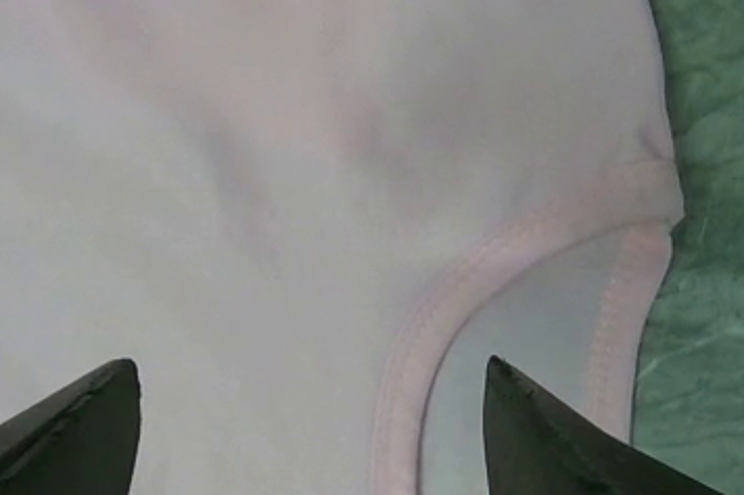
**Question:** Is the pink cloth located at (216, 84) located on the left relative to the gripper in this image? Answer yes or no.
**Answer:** yes

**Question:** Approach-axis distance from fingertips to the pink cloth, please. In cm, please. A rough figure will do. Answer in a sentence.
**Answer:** Along the gripper's pointing direction, the pink cloth lies ahead of the fingertips by 11 centimeters.

